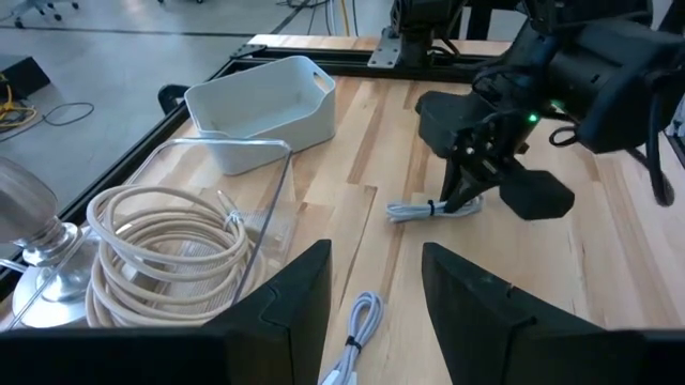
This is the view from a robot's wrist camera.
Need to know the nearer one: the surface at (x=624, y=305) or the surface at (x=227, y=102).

It looks like the surface at (x=624, y=305) is nearer.

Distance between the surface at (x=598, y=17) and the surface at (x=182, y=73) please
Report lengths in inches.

Roughly 127.4 inches.

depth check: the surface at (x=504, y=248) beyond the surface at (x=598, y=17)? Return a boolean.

true

